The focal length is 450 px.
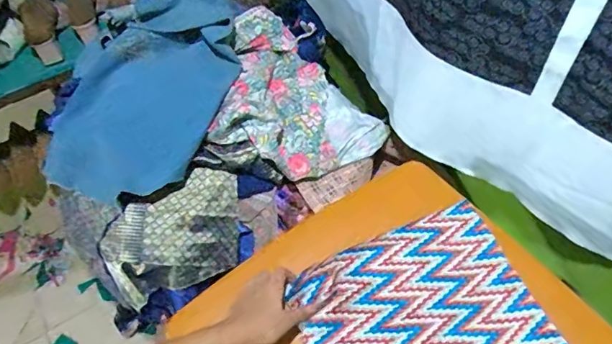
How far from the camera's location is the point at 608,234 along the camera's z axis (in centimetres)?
70.9

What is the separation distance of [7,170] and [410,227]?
54.40 inches

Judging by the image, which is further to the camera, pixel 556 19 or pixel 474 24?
pixel 474 24

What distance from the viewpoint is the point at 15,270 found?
150.4cm

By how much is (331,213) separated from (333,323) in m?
0.17

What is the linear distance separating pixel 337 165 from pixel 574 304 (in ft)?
1.53

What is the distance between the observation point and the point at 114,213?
0.85 meters

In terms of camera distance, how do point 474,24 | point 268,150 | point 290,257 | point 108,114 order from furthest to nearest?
point 108,114 → point 268,150 → point 290,257 → point 474,24

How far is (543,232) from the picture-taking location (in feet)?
3.09

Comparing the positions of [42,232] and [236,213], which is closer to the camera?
[236,213]

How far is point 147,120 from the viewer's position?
109.8 cm

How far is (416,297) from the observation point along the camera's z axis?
24.09 inches

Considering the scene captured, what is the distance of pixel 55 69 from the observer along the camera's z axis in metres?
1.11

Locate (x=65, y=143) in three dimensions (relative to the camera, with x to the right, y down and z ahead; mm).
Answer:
(-588, -71, 1114)

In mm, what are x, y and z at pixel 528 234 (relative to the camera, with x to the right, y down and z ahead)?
(475, 132, 968)

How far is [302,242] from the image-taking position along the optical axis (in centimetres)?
68.9

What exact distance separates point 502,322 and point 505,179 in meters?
0.29

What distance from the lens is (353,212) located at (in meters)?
0.71

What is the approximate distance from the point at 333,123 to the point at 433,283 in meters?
0.39

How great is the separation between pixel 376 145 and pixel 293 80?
218 millimetres

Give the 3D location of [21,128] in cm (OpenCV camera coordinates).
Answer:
(-96.6, -15.0, 154.2)

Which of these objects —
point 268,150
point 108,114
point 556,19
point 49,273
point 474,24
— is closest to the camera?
point 556,19
